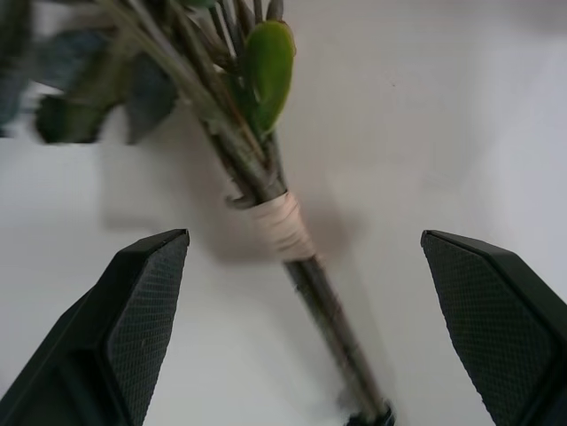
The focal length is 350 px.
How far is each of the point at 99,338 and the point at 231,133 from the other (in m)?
0.060

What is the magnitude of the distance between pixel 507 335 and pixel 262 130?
7.4 centimetres

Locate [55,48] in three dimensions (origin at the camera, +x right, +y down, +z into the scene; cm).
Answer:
(-6.2, -4.5, 9.4)

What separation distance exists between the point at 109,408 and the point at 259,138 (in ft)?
0.234

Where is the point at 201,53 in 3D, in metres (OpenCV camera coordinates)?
(-0.019, -0.038, 0.083)

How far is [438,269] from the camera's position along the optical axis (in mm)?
96

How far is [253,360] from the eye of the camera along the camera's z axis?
0.440ft

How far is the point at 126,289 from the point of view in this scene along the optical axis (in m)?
0.066

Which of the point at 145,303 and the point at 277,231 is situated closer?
the point at 145,303

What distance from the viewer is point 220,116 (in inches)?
3.45

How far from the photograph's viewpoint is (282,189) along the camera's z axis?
4.06 inches

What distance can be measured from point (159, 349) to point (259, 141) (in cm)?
5.9

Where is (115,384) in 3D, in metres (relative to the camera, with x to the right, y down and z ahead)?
(-0.029, 0.030, 0.060)

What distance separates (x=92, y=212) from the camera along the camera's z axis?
4.84 inches

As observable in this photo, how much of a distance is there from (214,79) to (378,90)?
0.192ft

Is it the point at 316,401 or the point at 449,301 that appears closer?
the point at 449,301

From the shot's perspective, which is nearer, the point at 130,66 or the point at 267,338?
the point at 130,66

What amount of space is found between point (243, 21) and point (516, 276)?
0.090m

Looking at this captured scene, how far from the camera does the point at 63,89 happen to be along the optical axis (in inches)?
3.80

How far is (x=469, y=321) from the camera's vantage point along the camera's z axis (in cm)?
7.9

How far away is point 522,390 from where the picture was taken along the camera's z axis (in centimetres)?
6.2
